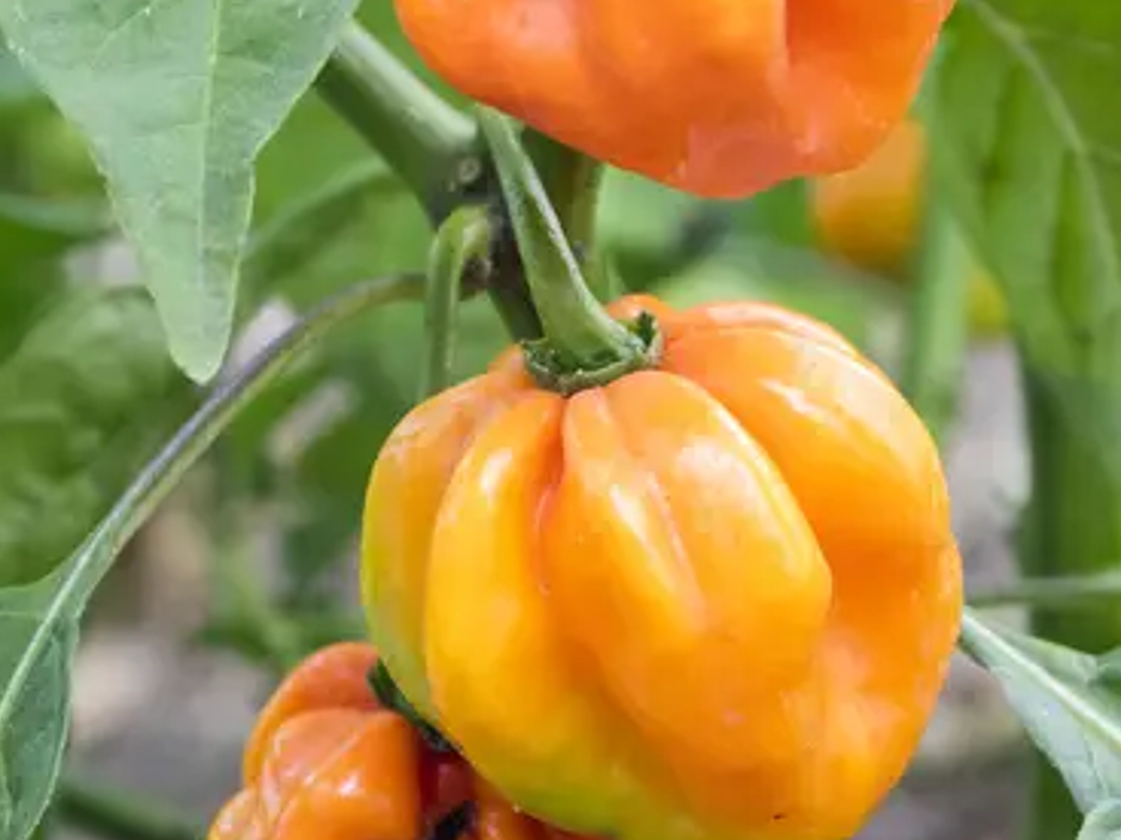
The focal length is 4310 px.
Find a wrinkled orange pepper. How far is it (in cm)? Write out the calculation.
Pixel: (671, 585)
Edge pixels: (360, 549), (958, 616)
Span in pixels = sqrt((958 - 360)^2 + (616 - 549)^2) = 602 px
Actual span: about 4.3 cm
Depth = focal length * actual span / span in pixels = 4310 * 4.3 / 602 = 30.8 cm
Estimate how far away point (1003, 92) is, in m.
0.37
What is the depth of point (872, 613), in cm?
31.5
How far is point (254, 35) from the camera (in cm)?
29.2
